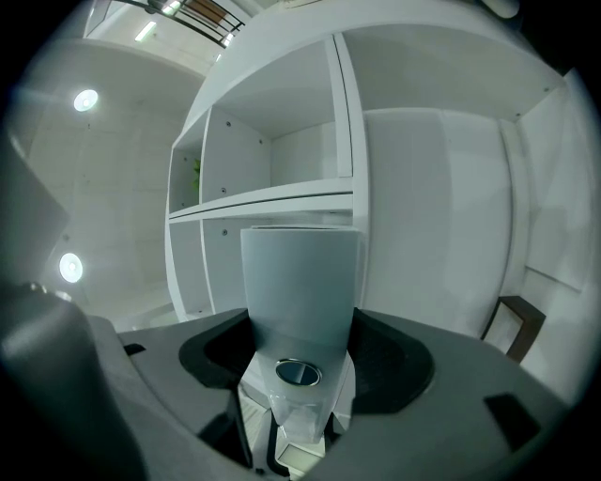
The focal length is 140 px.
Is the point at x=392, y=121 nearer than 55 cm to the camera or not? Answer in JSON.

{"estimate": true}

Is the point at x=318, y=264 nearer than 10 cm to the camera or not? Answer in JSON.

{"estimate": true}

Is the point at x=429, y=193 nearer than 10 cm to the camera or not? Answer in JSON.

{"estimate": false}

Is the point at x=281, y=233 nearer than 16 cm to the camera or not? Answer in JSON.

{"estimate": true}

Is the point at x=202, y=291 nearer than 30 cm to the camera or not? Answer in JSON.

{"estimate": false}

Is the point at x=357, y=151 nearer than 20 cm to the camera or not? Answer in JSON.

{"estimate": true}

